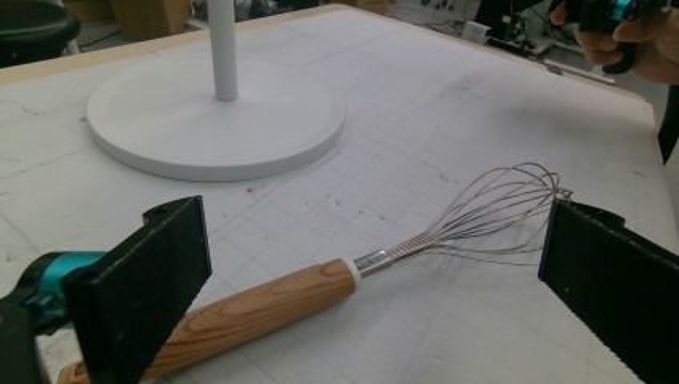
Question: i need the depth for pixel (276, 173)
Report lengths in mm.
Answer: 250

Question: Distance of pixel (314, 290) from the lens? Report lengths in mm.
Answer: 160

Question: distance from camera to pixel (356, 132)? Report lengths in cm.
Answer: 31.3

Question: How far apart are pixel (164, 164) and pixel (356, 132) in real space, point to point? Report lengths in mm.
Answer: 159

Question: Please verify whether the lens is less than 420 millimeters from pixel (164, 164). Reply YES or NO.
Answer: YES

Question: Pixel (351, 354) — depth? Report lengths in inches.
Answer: 6.3

